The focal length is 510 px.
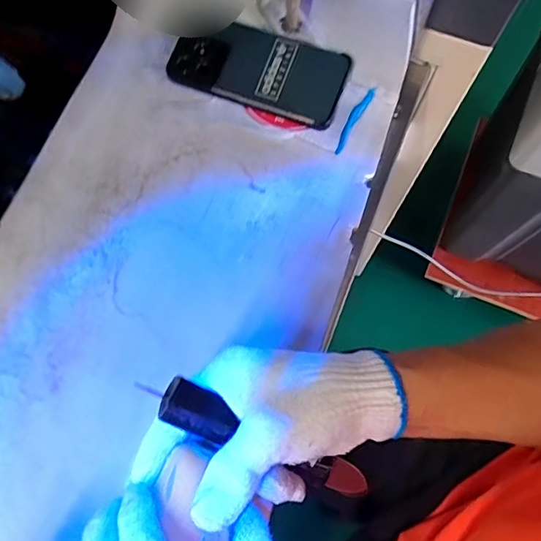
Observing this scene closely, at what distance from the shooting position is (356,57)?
0.483m

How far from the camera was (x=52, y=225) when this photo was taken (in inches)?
17.44

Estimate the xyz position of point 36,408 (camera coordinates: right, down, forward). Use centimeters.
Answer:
(-18.2, 10.7, 39.4)

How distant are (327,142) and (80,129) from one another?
23.2cm

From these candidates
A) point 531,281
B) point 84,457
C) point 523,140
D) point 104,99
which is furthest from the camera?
point 531,281

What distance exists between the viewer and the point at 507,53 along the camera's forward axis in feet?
3.292

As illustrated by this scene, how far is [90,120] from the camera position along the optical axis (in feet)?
1.562

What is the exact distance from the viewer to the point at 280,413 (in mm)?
293

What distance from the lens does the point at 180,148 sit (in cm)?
47.4

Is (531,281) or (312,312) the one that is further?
(531,281)

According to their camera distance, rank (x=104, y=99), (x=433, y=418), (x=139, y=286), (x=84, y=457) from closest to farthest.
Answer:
1. (x=433, y=418)
2. (x=84, y=457)
3. (x=139, y=286)
4. (x=104, y=99)

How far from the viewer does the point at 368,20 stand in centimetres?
45.3

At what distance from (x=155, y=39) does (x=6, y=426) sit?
0.376m

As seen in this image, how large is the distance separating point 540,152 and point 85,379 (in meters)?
0.673

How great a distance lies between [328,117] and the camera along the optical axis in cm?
47.6

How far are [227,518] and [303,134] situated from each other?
33.8cm

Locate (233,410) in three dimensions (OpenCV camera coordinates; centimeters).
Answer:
(-2.3, 8.8, 31.8)

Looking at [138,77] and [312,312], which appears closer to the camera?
[312,312]

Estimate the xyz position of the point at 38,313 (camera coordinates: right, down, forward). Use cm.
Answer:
(-19.0, 3.6, 41.5)

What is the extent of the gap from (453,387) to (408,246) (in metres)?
0.496

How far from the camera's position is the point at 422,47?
0.514 metres

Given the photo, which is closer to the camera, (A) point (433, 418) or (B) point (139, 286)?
(A) point (433, 418)

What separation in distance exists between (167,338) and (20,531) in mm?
171
